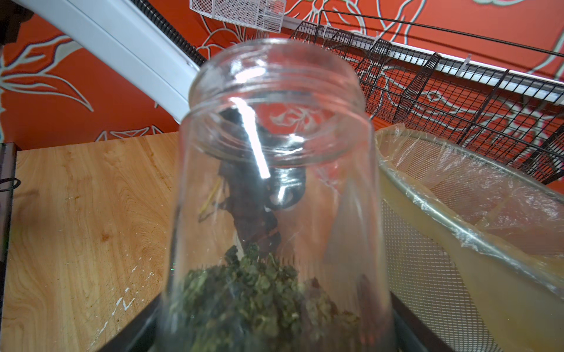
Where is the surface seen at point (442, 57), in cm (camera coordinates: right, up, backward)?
(34.6, 22.2, -40.9)

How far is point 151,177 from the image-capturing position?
516 mm

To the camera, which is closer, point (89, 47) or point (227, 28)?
point (89, 47)

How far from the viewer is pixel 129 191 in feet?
1.521

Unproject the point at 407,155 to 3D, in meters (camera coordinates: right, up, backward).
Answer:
(0.226, 0.026, -0.339)

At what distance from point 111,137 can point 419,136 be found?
0.836 meters

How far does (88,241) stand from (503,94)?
2.657ft

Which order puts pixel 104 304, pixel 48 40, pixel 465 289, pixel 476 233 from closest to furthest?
pixel 476 233 → pixel 465 289 → pixel 104 304 → pixel 48 40

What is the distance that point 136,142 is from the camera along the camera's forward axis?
61.5cm

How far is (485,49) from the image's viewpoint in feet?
1.254

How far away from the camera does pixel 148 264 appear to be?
349 millimetres

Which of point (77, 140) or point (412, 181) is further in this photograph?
point (77, 140)

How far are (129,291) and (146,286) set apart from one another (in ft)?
0.076

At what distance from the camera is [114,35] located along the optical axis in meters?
0.168

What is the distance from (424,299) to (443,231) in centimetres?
9.0

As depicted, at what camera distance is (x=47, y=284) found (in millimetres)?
294

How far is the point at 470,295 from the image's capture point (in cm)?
16.3

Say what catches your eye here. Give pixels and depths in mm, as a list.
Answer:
- tea leaves [259, 292]: 51 mm
